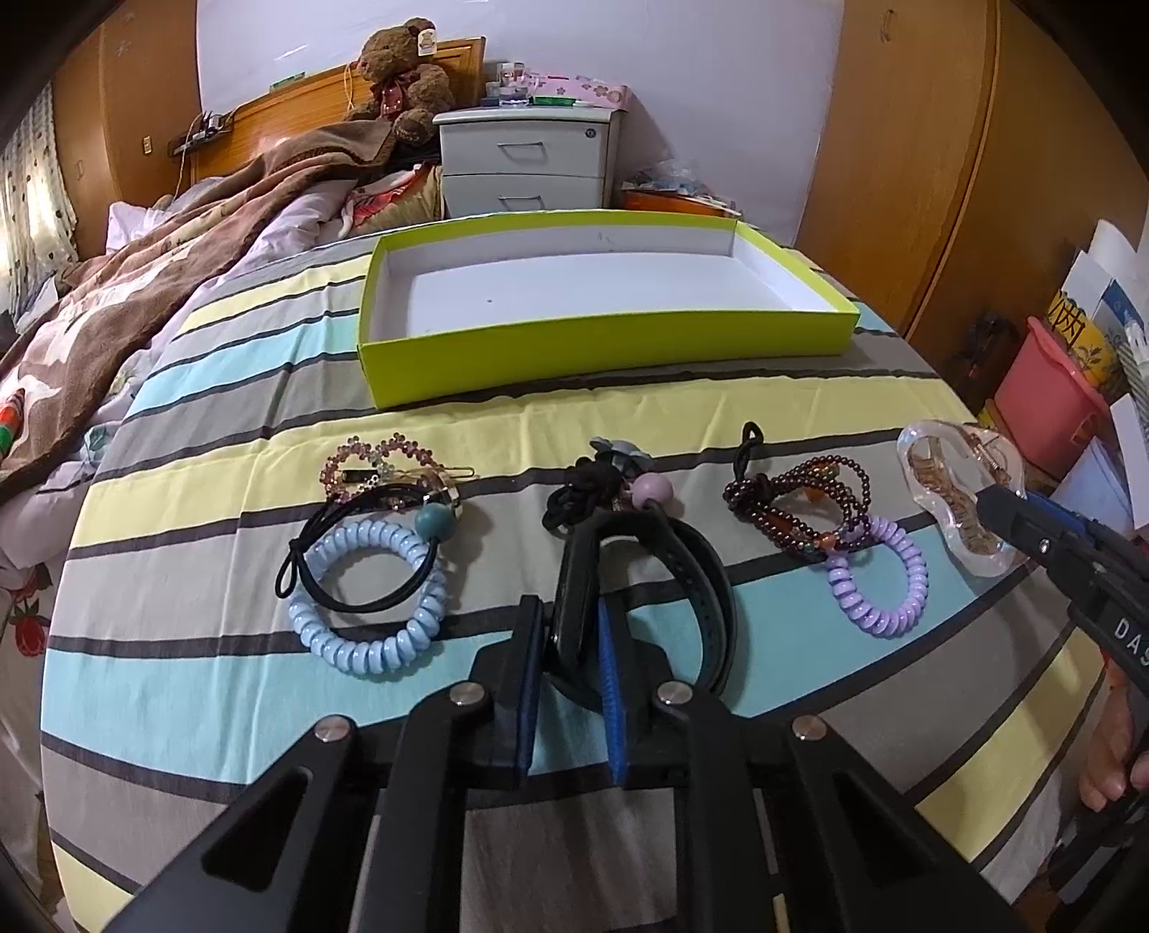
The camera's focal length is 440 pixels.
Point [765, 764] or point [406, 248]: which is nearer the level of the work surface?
Point [406, 248]
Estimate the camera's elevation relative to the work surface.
0.126 meters
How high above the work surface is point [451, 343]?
0.029 meters
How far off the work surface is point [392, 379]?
0.017 meters
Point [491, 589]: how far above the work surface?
0.000 meters
